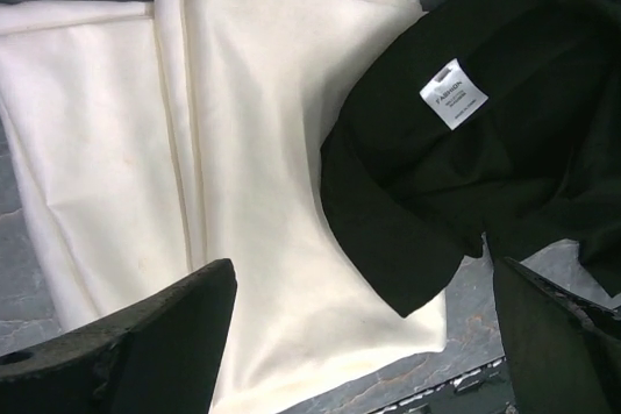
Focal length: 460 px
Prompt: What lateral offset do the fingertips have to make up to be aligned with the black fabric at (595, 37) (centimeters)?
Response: right by 14.6

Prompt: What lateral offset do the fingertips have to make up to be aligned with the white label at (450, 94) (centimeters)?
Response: right by 5.3

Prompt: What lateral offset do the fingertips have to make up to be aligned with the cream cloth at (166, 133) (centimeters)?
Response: left by 10.0

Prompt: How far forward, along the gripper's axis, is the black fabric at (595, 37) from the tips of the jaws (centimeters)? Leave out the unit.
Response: 18.1

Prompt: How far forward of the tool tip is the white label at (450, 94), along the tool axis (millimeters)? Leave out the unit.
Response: 148

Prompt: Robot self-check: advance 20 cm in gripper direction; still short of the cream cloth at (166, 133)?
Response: No

